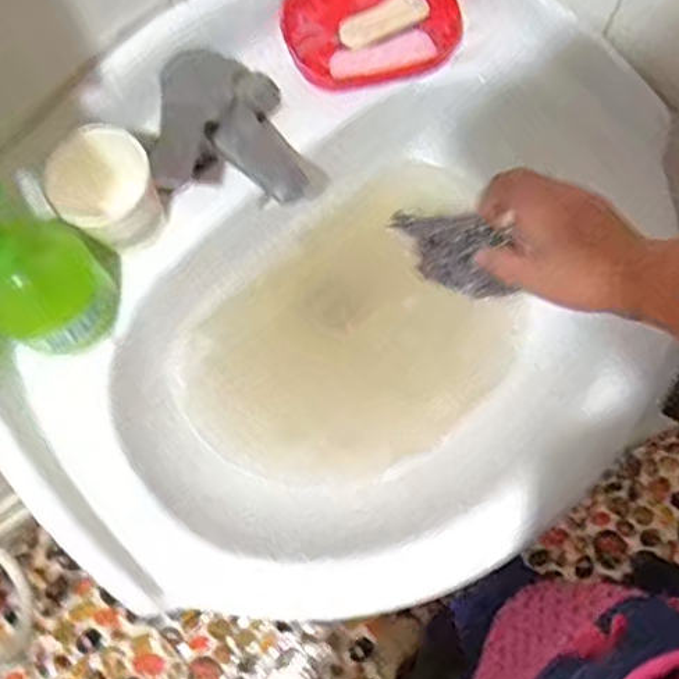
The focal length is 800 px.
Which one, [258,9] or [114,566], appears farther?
[258,9]

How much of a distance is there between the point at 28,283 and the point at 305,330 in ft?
0.823

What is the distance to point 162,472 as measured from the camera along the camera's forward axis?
0.653 m

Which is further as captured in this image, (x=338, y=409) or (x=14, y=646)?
(x=14, y=646)

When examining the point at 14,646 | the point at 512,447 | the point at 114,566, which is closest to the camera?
the point at 114,566

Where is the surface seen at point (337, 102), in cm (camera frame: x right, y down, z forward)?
(-0.2, -19.6, 65.7)

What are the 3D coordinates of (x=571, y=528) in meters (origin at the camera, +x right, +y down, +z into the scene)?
(0.381, 0.310, 1.314)

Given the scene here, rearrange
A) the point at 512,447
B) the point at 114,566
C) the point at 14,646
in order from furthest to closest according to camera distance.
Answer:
the point at 14,646, the point at 512,447, the point at 114,566

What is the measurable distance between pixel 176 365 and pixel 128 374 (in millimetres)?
40

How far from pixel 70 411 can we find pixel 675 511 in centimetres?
109.1

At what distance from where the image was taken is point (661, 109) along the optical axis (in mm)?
627

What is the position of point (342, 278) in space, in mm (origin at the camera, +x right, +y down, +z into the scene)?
(3, -54, 706)

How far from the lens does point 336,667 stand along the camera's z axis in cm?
124.0

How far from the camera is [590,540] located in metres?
1.306

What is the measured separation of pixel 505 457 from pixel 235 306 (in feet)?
0.868

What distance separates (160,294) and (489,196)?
0.998ft

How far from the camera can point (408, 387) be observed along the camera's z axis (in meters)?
0.686

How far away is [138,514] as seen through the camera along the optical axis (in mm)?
579

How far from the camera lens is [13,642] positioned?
1236 mm

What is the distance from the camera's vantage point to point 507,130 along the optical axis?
67.0 cm

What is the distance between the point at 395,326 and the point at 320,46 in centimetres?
24.4

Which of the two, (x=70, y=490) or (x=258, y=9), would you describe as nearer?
(x=70, y=490)

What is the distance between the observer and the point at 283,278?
2.330ft
